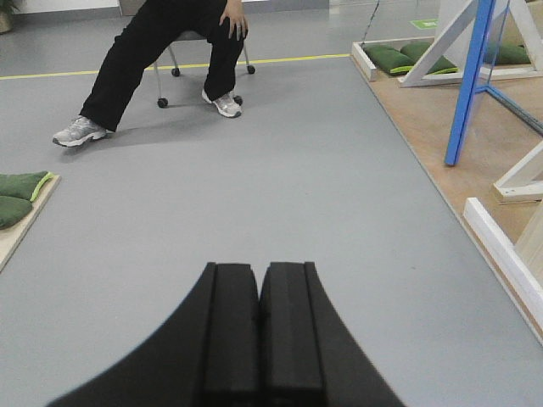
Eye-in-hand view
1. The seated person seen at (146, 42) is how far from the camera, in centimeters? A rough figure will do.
Maybe 201 centimeters.
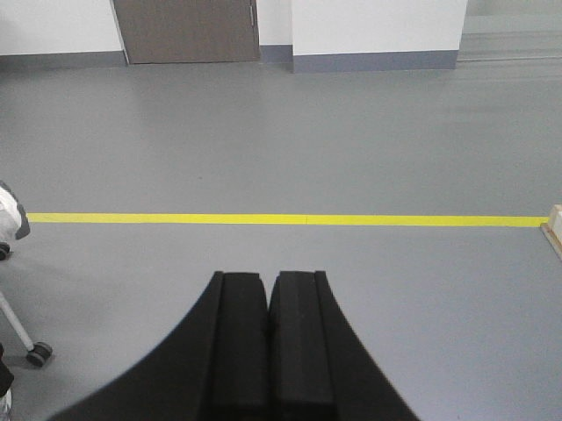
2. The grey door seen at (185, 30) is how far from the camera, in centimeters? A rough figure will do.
Maybe 293 centimeters.
